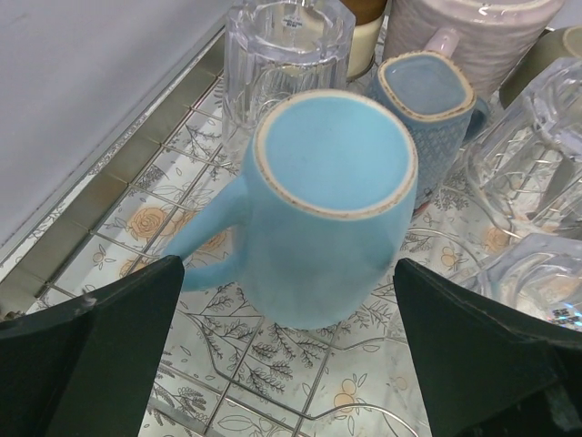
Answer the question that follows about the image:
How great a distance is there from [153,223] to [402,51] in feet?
0.729

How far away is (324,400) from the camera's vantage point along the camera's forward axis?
0.222 m

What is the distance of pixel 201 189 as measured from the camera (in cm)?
29.0

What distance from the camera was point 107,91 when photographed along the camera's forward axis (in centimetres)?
34.0

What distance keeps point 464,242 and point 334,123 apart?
7.86 inches

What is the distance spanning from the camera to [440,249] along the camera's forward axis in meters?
0.275

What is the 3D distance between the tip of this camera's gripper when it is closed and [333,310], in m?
0.031

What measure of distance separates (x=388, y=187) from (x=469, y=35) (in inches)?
5.93

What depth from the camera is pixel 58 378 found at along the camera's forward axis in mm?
75

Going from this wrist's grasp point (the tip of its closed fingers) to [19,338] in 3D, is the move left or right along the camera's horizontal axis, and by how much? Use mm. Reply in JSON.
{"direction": "left", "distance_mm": 49}

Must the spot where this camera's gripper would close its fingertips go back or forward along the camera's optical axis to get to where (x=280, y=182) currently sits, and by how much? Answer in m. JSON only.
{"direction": "back", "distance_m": 0.035}

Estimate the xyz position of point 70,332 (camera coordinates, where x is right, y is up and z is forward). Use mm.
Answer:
(-51, -25, 79)

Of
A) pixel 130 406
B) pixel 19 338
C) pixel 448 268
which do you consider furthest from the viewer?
pixel 448 268

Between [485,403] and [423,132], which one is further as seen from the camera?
[423,132]

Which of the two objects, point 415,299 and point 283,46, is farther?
point 283,46

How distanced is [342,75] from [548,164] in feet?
0.366

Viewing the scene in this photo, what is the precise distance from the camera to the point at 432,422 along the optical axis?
111mm

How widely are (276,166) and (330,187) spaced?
0.019 m

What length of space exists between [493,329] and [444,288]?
1.17 inches

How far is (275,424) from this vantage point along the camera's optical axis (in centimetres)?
21.5

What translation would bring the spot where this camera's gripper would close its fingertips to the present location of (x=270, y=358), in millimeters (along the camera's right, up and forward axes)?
(-11, -70, 83)

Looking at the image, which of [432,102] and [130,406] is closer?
[130,406]

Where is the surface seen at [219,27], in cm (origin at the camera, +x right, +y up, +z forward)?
(-9.3, 24.8, 44.5)

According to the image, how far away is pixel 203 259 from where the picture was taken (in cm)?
26.2

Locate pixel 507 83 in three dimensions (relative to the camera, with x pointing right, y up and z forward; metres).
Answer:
(0.170, 0.111, 0.276)

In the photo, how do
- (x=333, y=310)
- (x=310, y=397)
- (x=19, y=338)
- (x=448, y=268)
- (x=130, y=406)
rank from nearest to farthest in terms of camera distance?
1. (x=19, y=338)
2. (x=130, y=406)
3. (x=333, y=310)
4. (x=310, y=397)
5. (x=448, y=268)

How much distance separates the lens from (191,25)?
16.06 inches
